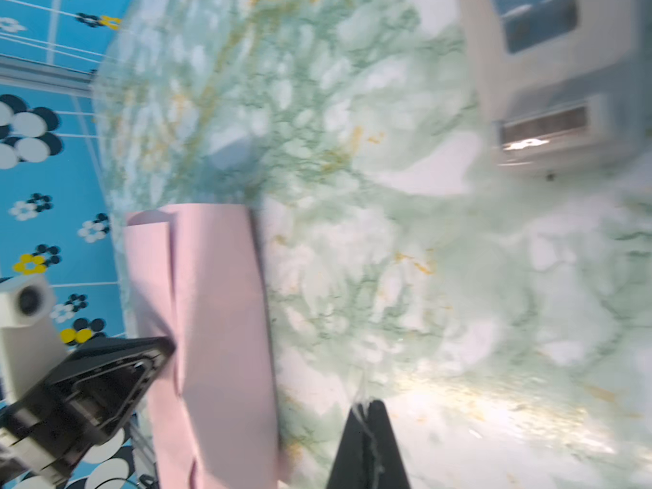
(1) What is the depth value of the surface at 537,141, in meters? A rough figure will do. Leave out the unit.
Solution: 0.10
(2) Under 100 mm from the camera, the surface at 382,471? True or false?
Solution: true
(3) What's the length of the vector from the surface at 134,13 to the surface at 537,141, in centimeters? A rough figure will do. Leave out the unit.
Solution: 59
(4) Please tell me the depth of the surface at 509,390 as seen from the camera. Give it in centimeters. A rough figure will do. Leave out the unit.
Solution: 15
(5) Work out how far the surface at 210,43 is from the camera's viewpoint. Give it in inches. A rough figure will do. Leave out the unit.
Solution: 13
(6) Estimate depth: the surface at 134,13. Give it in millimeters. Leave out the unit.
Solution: 490
